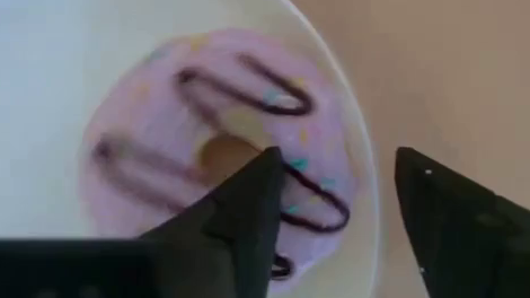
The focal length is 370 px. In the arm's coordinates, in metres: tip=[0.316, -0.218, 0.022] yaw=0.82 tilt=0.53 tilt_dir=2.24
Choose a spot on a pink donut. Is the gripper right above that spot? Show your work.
Pink donut: at (164, 155)
Spot straight below the gripper: (329, 170)
Error right in the picture ≈ -0.052 m
Error up in the picture ≈ 0.005 m
Picture right, in the arm's axes = (cos(yaw), sin(yaw)) = (cos(0.82), sin(0.82)) = (0.682, 0.731)
Picture up, in the arm's axes = (-sin(yaw), cos(yaw)) = (-0.731, 0.682)
Move = error right · picture right + error up · picture up = -0.052 · (0.682, 0.731) + 0.005 · (-0.731, 0.682) = (-0.039, -0.035) m
Goal = tip + move = (0.316, -0.218) + (-0.039, -0.035) = (0.277, -0.253) m
Distance to move = √((-0.039)² + (-0.035)²) = 0.052 m
Lined up (within 0.02 m)? 0.052 ≥ 0.02, so no
